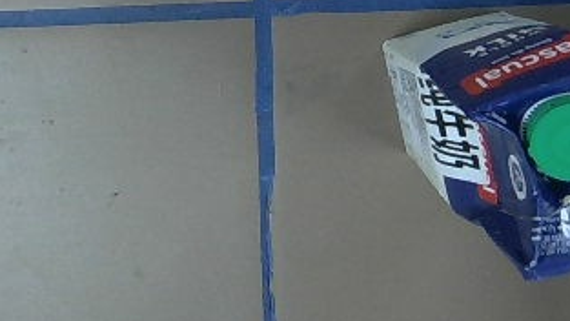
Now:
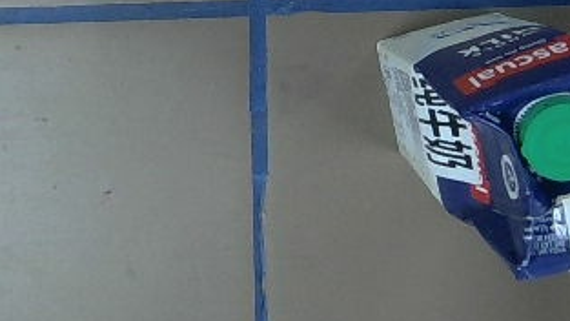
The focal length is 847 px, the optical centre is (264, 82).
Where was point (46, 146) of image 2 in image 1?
[53, 149]
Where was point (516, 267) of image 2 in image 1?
[524, 267]
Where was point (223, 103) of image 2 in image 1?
[229, 104]
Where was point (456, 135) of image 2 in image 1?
[462, 136]
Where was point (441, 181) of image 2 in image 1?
[448, 181]
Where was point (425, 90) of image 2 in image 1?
[431, 90]
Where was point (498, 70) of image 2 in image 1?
[504, 70]
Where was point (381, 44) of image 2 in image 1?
[387, 44]
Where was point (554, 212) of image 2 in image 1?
[562, 212]
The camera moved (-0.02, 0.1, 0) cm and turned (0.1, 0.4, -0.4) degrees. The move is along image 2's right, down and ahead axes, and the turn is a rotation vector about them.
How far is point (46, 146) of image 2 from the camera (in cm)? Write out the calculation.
Match in image 1: (53, 149)
Lens distortion: small
Without the rotation = (53, 149) rotated by (-0.1, -0.4, 0.4) degrees = (46, 149)
Disparity in y = 149 - 146 = 3 px, too small to triangulate
Depth by eye ≈ 51.2 cm
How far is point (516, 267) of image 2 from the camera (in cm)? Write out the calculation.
Match in image 1: (524, 267)
Lens distortion: small
Without the rotation = (524, 267) rotated by (-0.1, -0.4, 0.4) degrees = (516, 270)
Disparity in y = 270 - 267 = 3 px, too small to triangulate
Depth by eye ≈ 33.8 cm
